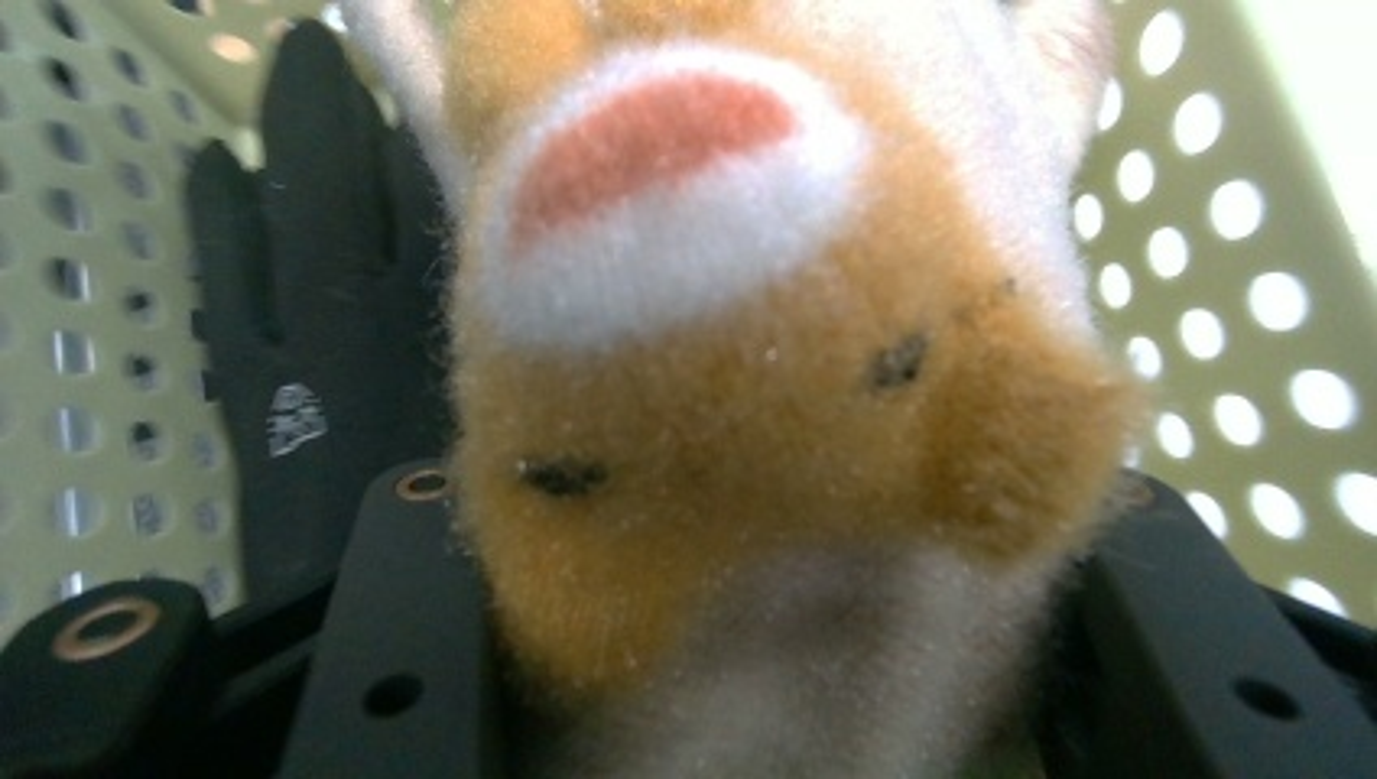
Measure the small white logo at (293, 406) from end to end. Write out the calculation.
True size ≈ 1.3 cm
Endpoints: (291, 384), (299, 445)
Size in pixels = √((299 - 291)² + (445 - 384)²) = 62 px
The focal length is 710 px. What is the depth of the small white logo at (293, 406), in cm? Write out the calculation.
Distance = focal length · true size / size in pixels = 710 · 1.3 / 62 = 14.9 cm
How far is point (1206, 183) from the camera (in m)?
0.111
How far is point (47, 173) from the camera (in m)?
0.135
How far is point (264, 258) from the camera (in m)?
0.154
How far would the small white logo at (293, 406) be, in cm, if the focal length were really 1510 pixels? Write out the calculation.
Distance = focal length · true size / size in pixels = 1510 · 1.3 / 62 = 31.7 cm
